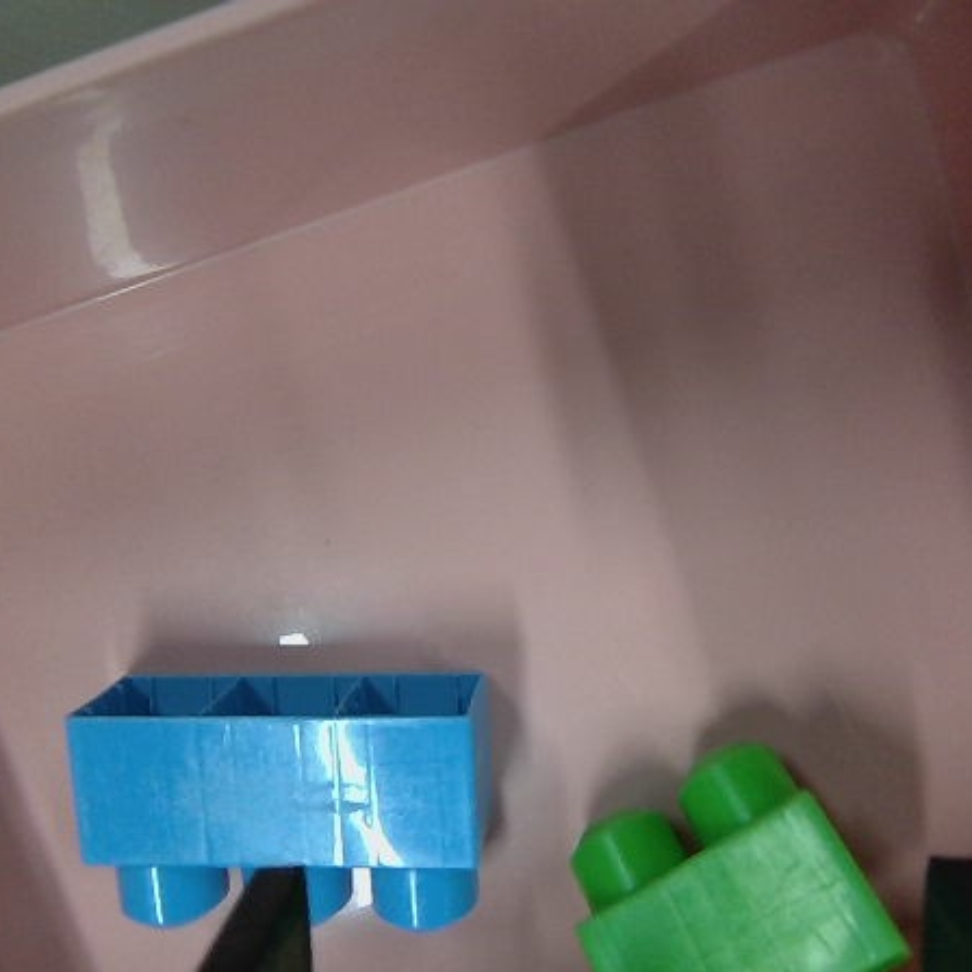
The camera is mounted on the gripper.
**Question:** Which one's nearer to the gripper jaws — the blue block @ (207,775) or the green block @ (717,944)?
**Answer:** the green block

